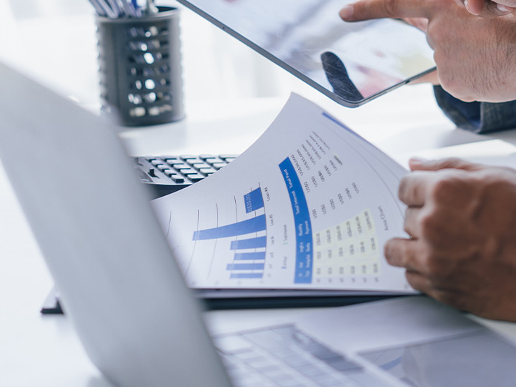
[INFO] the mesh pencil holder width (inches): 2.7
